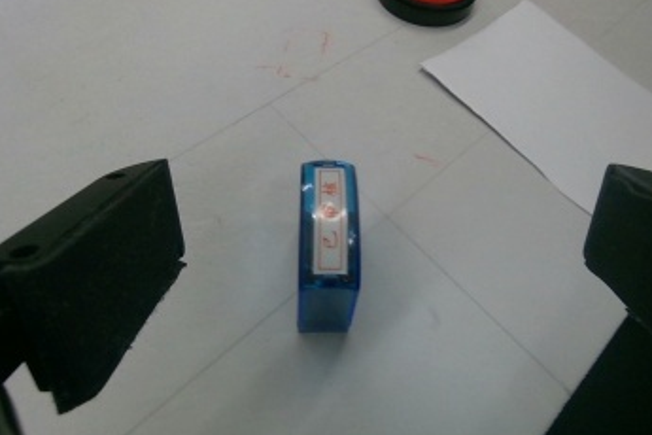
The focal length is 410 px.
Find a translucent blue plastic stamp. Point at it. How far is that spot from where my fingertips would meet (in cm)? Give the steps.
Where the fingertips would meet: at (373, 196), depth: about 10.8 cm
Translucent blue plastic stamp: at (329, 188), depth: about 13.6 cm
Ahead = object depth - fingertip depth = 13.6 - 10.8 = 2.8 cm
Right of the fingertips: about -1.3 cm
Down from the fingertips: about -0.4 cm
Straight-line distance = sqrt(ahead^2 + right^2 + down^2) = sqrt(2.8^2 + (-1.3)^2 + (-0.4)^2) = 3.1 cm
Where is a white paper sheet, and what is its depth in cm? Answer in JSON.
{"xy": [579, 118], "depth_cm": 24.0}
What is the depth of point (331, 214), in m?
0.13
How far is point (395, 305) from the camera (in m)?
0.18
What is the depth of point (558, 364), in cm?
17.2
